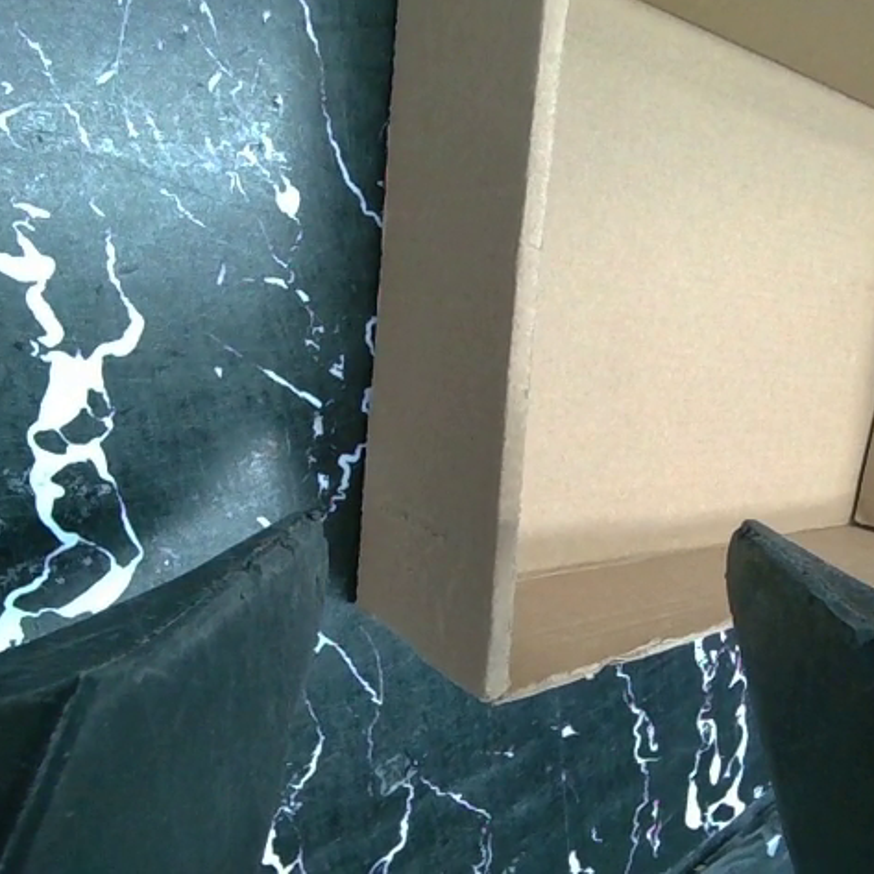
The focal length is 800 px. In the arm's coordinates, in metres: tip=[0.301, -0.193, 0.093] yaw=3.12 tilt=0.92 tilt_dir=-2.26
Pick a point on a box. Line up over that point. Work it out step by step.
Box: at (727, 180)
Where the gripper would land: (457, 506)
Error right in the image: about 0.144 m
Error up in the image: about 0.080 m
Image right, in the arm's axes = (cos(yaw), sin(yaw)) = (cos(3.12), sin(3.12)) = (-1.000, 0.022)
Image up, in the arm's axes = (-sin(yaw), cos(yaw)) = (-0.022, -1.000)
Move = error right * image right + error up * image up = 0.144 * (-1.000, 0.022) + 0.080 * (-0.022, -1.000) = (-0.146, -0.077) m
New position = tip + move = (0.301, -0.193) + (-0.146, -0.077) = (0.155, -0.270) m
Length of the move = sqrt((-0.146)^2 + (-0.077)^2) = 0.165 m
Lined up before the move (within 0.02 m)? 0.165 >= 0.02, so no
